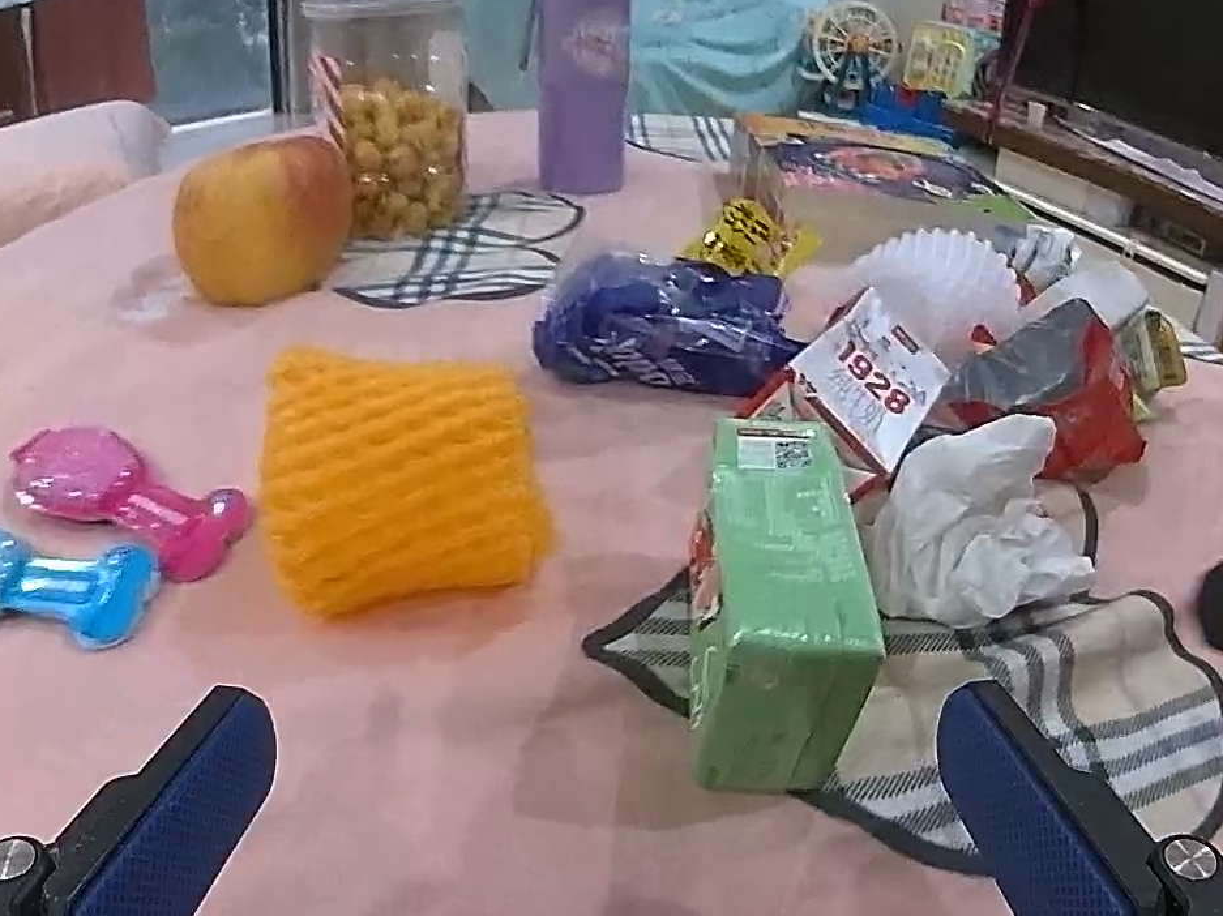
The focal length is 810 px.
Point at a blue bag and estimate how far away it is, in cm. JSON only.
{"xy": [654, 333], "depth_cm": 28.3}
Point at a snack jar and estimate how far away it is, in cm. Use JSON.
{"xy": [393, 111], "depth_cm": 42.3}
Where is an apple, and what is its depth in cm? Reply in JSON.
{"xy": [263, 222], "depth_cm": 33.3}
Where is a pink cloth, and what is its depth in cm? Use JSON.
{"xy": [510, 907], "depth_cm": 13.9}
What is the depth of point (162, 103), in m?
3.109
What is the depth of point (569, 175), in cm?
52.8
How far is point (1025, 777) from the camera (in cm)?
8.0
